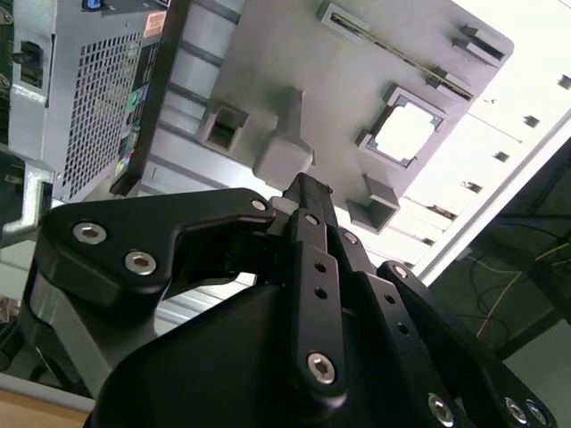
Distance from the point at (417,185) to the point at (458,162) (centimetres)? No need to be exact. -> 4 cm.
depth check: the point at (158,274) beyond the point at (458,162)? Reply YES or NO. -> NO.
Hey, which is nearer the camera, the point at (89,381) or the point at (553,333)? -> The point at (89,381).
What is the depth value of the point at (417,185) (centimetres)? No need to be exact. -> 37 cm.
Can you tell how far the point at (356,22) is from the camera (centimetres)? No need to be exact. -> 27 cm.
Along the viewing direction, how far away is the point at (507,330) (centimetres)? No need to be exact. -> 168 cm.
